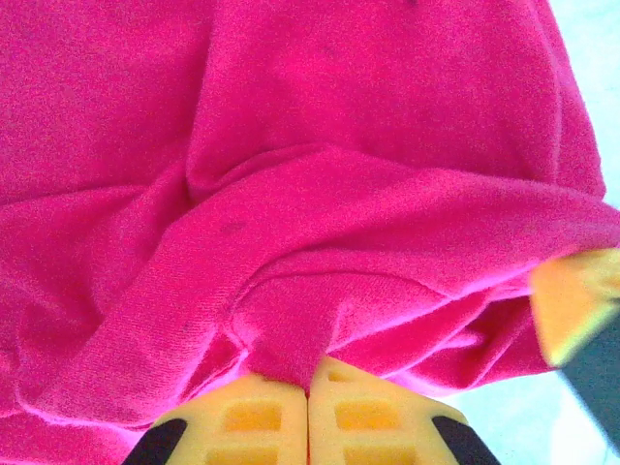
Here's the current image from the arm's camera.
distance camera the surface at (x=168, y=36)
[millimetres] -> 131 millimetres
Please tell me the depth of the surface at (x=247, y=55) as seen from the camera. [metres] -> 0.135 metres
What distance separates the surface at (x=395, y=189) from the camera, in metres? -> 0.142 metres
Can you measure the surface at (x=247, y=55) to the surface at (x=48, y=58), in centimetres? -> 6.6 centimetres
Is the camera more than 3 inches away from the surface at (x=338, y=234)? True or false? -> true
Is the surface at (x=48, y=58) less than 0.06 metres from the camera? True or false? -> false
